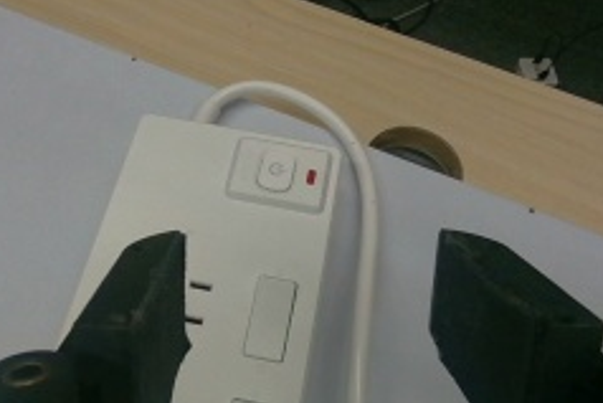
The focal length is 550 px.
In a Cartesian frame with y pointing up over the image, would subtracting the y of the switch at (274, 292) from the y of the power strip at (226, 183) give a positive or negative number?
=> positive
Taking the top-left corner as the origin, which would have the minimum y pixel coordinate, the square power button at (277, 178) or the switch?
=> the square power button
